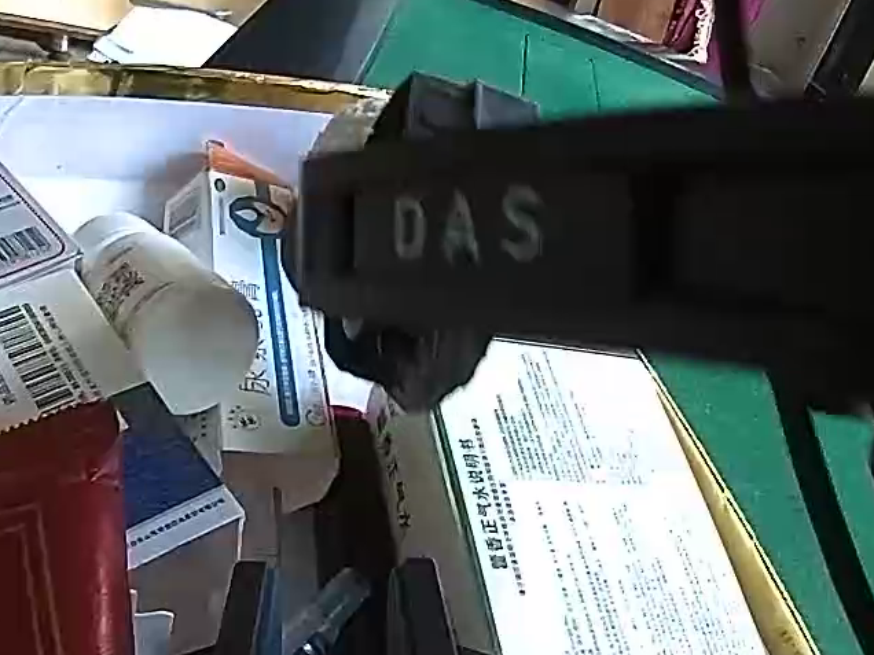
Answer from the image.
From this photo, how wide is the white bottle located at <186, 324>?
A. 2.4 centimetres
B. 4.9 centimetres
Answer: A
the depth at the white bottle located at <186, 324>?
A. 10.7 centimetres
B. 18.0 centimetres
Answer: B
